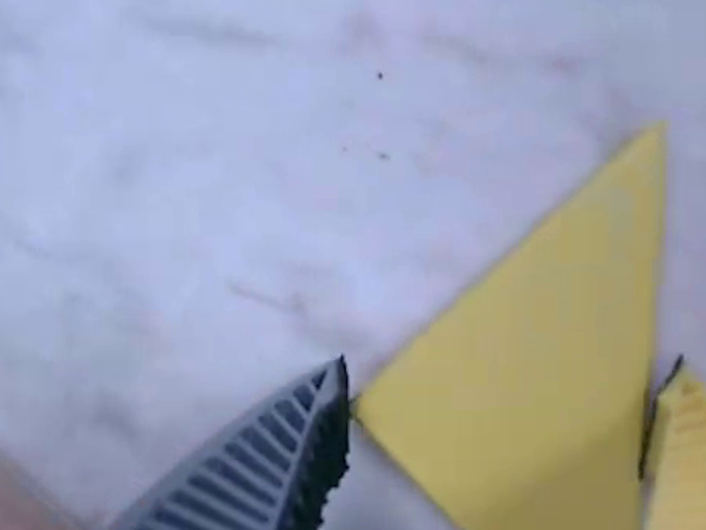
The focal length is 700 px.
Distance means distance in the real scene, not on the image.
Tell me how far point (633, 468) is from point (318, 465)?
2.09 inches

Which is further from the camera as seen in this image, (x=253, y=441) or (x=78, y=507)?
(x=78, y=507)

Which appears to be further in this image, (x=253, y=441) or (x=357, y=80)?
(x=357, y=80)

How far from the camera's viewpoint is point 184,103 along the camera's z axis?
131 millimetres

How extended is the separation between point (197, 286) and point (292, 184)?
27 mm

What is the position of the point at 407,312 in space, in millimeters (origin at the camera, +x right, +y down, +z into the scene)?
(10, 9, 127)

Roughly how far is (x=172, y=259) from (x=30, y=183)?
0.031m

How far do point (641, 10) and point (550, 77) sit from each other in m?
0.018

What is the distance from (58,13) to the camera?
0.133 meters

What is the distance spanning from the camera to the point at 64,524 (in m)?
0.142

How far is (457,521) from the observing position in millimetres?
123

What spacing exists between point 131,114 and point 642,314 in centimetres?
9.8

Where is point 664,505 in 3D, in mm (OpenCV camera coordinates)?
(41, 32, 92)

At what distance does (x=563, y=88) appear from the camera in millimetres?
118

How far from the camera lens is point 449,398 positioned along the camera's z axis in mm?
122

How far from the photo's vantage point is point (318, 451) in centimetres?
10.7

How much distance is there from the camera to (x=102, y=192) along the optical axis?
13.5cm

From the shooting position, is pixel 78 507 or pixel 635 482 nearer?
pixel 635 482

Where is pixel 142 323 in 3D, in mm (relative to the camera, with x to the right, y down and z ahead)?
(-40, 11, 136)

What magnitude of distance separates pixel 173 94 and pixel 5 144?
3.5 cm

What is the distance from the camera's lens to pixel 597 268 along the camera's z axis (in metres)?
0.116
